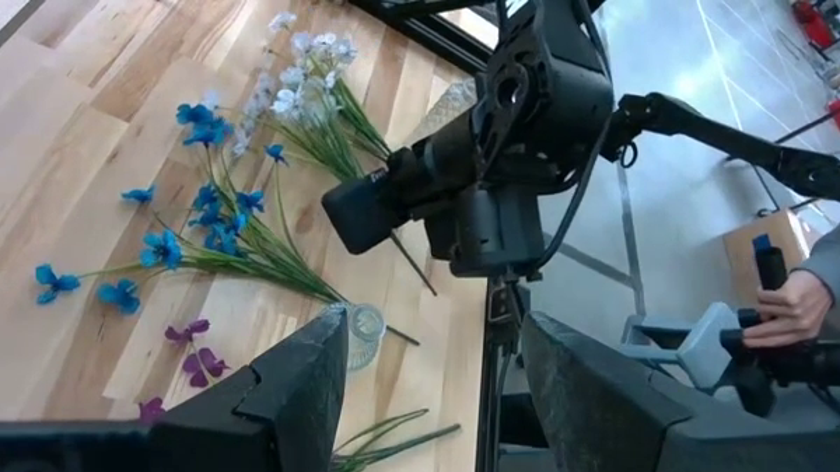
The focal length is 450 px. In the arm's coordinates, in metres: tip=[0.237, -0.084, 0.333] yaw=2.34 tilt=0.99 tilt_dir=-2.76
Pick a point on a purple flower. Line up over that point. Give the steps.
Purple flower: at (209, 364)
Where the gripper would land: (208, 466)
Error right in the picture ≈ -0.017 m
Error up in the picture ≈ 0.076 m
Picture right, in the arm's axes = (cos(yaw), sin(yaw)) = (cos(2.34), sin(2.34)) = (-0.696, 0.718)
Picture up, in the arm's axes = (-sin(yaw), cos(yaw)) = (-0.718, -0.696)
Move = error right × picture right + error up × picture up = -0.017 × (-0.696, 0.718) + 0.076 × (-0.718, -0.696) = (-0.043, -0.065) m
Goal = tip + move = (0.237, -0.084) + (-0.043, -0.065) = (0.194, -0.149) m
Length of the move = √((-0.043)² + (-0.065)²) = 0.078 m
Lined up before moving (within 0.02 m)? 0.078 ≥ 0.02, so no
